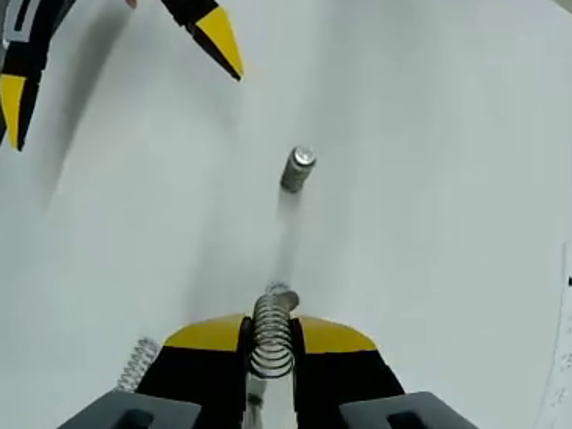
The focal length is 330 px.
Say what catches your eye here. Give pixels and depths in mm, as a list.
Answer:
- loose spring (137, 364): 201 mm
- spring-covered pin (296, 169): 188 mm
- white table (455, 105): 272 mm

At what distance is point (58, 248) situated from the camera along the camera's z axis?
0.681 ft

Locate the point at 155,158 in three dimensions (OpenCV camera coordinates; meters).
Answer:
(-0.096, -0.040, 0.230)

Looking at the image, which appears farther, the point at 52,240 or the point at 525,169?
the point at 525,169

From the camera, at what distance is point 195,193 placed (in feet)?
0.75

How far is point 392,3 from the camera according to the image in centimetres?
29.0

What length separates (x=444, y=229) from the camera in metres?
0.25

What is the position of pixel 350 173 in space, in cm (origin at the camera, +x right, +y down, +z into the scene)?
(4.9, -3.1, 24.6)

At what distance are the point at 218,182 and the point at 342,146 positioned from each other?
0.320 feet

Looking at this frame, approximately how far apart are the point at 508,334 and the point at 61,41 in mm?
505

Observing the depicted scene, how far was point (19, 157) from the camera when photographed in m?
0.21

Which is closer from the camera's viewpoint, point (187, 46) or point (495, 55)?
point (187, 46)

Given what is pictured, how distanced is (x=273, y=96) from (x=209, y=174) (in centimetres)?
8.1

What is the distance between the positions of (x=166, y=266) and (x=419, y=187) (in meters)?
0.20

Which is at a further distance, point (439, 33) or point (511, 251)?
point (439, 33)

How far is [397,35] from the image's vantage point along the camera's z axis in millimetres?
281

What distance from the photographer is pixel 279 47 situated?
0.26m

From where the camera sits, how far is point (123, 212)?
0.720 ft
